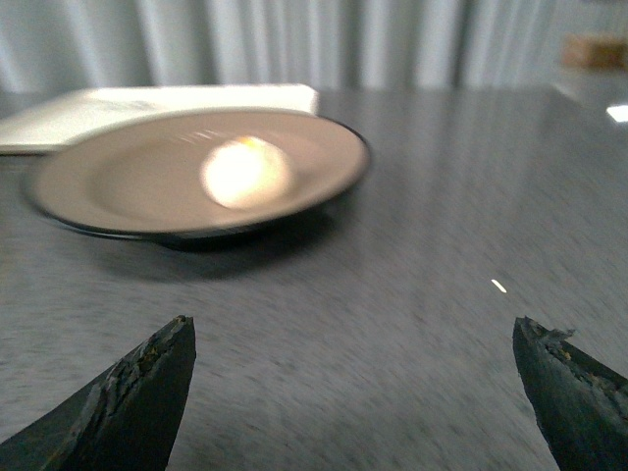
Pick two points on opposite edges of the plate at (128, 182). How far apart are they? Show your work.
Actual span ≈ 20.2 cm
Opposite edges: (26, 193), (368, 158)
Apparent span = √((368 - 26)² + (193 - 158)²) = 344 px
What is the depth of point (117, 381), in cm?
7.2
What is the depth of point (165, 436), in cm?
8.5
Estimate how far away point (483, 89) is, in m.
0.682
